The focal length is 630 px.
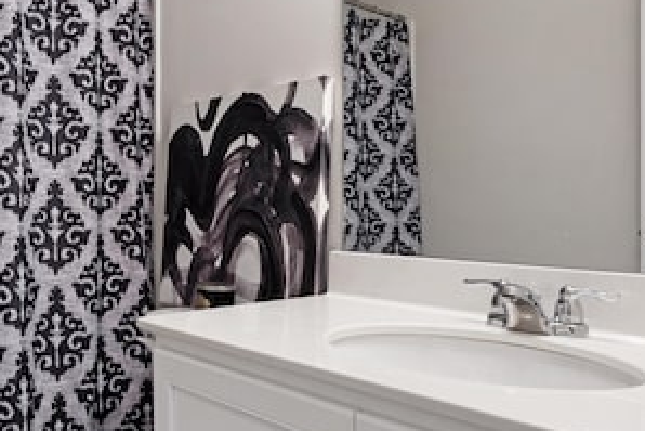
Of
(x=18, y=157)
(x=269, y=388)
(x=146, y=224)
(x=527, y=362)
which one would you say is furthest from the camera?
(x=146, y=224)

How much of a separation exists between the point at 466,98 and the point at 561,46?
20 centimetres

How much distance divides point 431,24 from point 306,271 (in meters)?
0.63

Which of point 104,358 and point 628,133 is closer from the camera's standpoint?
point 628,133

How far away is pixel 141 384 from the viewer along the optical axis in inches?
77.2

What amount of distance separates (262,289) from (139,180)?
0.60 m

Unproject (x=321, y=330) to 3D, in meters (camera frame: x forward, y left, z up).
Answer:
(1.13, 0.01, -0.20)

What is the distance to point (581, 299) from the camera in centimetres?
121

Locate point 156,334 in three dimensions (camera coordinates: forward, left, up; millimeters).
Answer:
(1144, 310, -221)

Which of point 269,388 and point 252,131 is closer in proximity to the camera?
point 269,388

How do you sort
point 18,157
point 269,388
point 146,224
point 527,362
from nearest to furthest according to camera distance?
point 269,388 → point 527,362 → point 18,157 → point 146,224

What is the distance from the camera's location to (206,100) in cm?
181

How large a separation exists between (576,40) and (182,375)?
93cm

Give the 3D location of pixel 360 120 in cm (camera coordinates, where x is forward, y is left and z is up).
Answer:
(153, -8, 23)

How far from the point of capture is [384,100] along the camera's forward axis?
1.51 meters

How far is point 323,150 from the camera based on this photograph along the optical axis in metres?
1.54

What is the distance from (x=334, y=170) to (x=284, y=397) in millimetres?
719

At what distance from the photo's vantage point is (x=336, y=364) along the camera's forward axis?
90cm

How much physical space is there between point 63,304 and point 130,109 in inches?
25.1

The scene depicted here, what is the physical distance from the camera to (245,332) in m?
1.07

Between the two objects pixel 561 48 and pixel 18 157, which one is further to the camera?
pixel 18 157

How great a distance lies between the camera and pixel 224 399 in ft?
3.33

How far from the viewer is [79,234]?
1787mm
